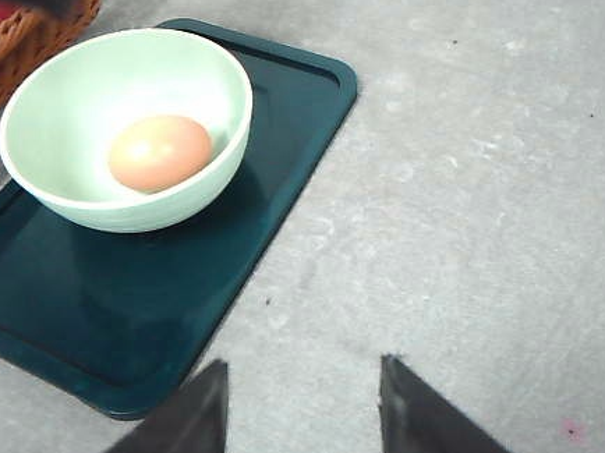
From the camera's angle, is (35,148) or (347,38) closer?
(35,148)

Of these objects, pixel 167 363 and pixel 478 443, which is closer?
pixel 478 443

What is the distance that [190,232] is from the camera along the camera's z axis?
0.36 m

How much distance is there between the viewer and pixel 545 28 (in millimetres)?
454

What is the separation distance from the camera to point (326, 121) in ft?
1.32

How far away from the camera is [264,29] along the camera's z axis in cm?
46.9

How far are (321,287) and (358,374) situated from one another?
0.05m

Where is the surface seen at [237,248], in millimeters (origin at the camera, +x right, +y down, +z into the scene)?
(-36, 13, 354)

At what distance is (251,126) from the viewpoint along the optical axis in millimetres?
411

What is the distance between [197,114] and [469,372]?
8.38 inches

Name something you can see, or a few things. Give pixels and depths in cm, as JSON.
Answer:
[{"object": "egg", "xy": [161, 151], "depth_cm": 34.9}]

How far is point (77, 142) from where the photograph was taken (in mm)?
370

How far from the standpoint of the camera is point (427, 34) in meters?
0.46

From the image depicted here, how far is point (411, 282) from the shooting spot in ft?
1.12

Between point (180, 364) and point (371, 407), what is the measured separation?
0.314ft

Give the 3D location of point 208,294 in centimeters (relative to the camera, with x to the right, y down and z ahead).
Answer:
(-5.1, 3.7, 33.8)

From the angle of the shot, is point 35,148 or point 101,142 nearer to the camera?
point 35,148

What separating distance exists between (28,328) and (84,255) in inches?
1.94
